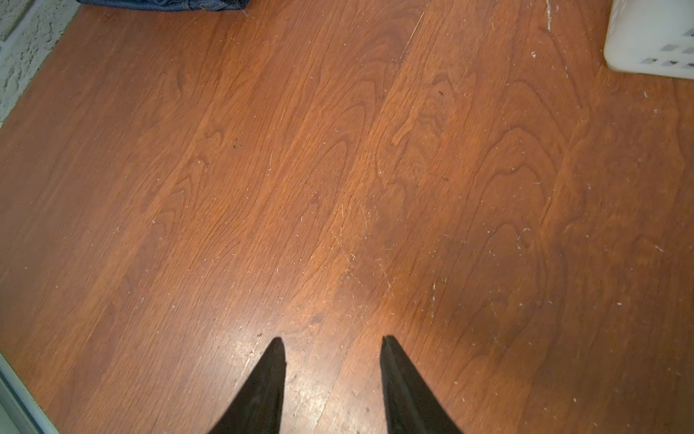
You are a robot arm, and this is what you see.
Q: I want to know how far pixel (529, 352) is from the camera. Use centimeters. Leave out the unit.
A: 16.0
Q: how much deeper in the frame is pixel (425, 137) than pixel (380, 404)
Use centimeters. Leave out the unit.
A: 3.8
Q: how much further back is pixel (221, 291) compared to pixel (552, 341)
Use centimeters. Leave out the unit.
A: 6.2
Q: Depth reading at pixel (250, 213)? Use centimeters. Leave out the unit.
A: 23.2
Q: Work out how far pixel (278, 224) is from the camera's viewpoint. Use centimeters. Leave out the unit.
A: 22.3
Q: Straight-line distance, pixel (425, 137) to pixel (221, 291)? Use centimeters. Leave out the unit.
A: 22.1
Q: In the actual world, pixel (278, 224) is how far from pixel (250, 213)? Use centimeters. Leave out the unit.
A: 3.1
